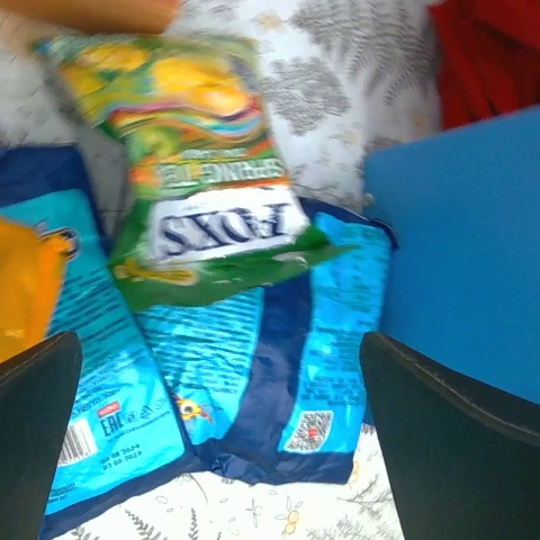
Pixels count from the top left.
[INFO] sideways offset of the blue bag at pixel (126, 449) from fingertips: Left by 5 centimetres.
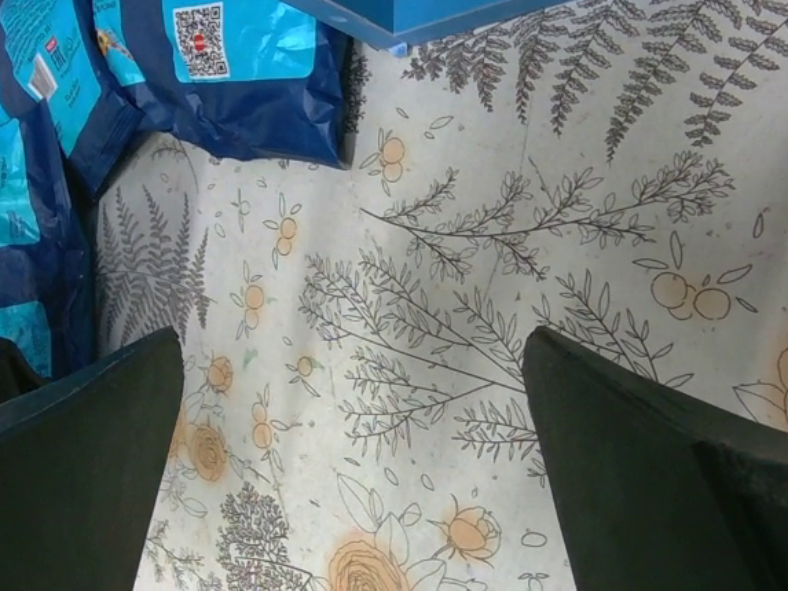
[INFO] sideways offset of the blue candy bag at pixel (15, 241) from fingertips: Left by 20 centimetres.
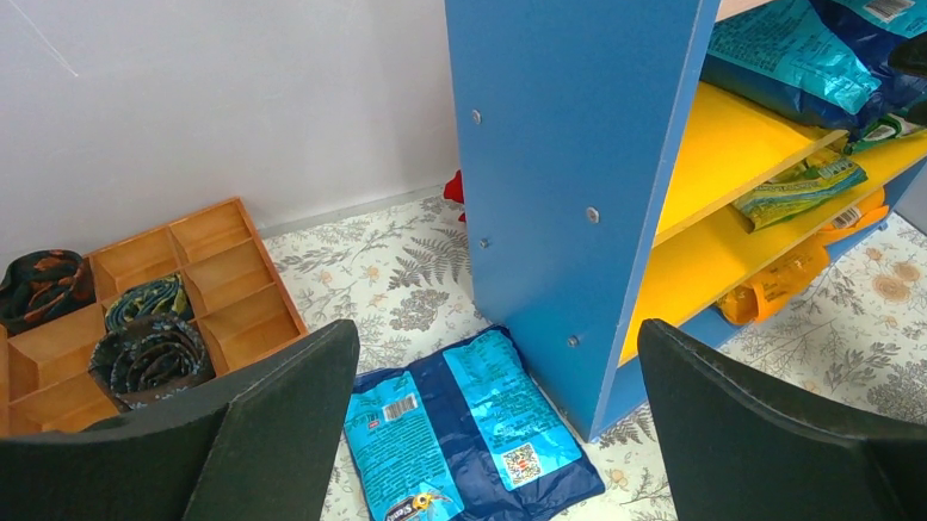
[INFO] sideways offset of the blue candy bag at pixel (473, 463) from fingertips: Left by 3 centimetres.
